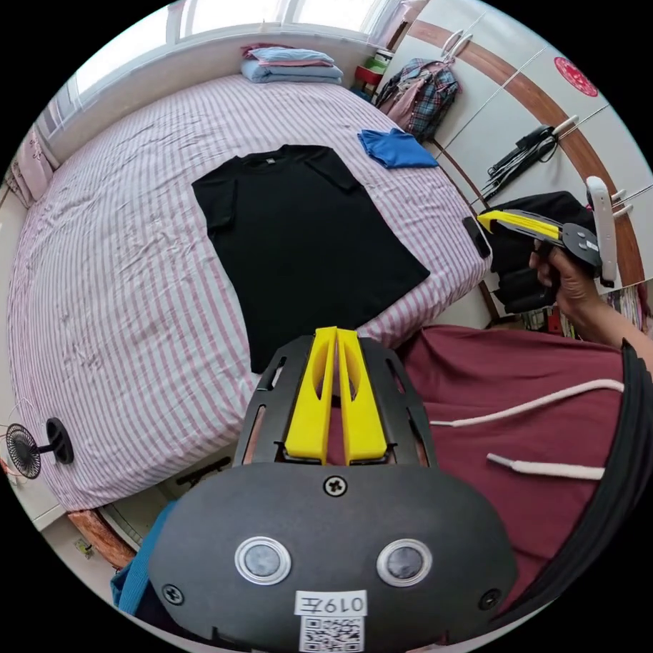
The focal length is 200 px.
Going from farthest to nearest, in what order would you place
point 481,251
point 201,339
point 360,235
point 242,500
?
point 481,251, point 360,235, point 201,339, point 242,500

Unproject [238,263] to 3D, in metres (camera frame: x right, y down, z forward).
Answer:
(-0.231, -0.167, 0.485)

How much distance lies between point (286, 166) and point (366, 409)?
2.588ft

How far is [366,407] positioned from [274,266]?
19.45 inches

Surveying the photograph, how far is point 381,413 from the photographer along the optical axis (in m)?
0.07

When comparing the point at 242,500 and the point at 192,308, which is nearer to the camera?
the point at 242,500

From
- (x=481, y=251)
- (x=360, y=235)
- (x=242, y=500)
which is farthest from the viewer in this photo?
(x=481, y=251)

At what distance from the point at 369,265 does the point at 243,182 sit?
49.3 centimetres

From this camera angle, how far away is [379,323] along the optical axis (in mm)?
534

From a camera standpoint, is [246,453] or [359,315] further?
[359,315]

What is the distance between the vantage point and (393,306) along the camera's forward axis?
0.55 metres

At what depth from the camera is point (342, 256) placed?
0.55 meters

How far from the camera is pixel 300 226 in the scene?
1.766 ft

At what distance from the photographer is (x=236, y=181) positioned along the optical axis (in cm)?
51.6

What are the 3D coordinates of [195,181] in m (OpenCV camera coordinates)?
(-0.447, -0.497, 0.487)

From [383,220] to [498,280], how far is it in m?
1.51

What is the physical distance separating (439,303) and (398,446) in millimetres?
672

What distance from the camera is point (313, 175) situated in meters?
0.58

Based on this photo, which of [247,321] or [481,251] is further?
[481,251]

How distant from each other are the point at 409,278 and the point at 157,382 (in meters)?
0.78

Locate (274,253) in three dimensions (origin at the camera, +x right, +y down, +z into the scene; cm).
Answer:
(-14.0, -19.5, 51.0)

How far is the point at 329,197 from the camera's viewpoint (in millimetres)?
575

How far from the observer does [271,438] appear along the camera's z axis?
0.207 feet
